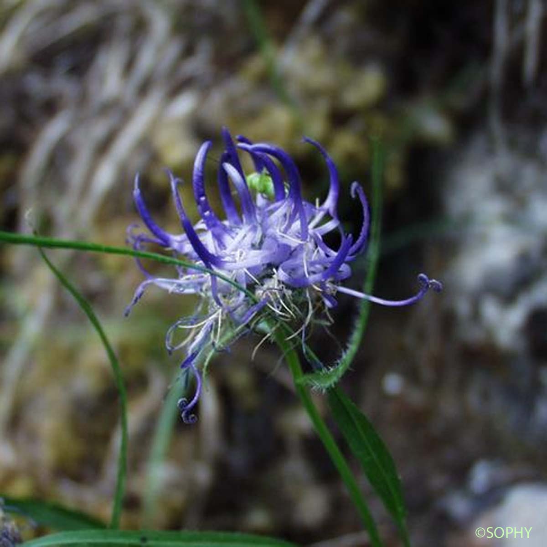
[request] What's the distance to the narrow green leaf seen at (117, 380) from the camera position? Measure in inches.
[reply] 5.8 in
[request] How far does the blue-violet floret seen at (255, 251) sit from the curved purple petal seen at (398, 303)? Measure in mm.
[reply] 16 mm
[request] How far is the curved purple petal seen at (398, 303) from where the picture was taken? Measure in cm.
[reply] 13.9 cm
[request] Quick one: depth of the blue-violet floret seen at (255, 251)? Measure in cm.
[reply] 14.2 cm
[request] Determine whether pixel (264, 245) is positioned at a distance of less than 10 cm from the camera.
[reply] no
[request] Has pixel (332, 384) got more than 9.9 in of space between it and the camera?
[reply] no
